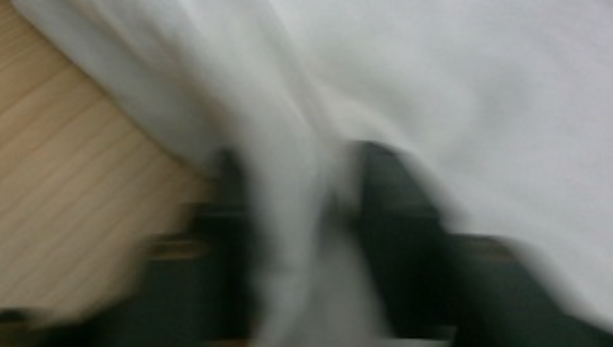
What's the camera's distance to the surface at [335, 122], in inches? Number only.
4.3
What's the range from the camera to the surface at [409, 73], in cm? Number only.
12.1
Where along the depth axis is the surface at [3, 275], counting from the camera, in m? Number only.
0.101
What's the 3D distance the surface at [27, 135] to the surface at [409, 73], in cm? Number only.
10.3
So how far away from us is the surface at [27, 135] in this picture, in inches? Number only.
4.5
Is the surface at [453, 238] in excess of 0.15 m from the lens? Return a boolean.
False
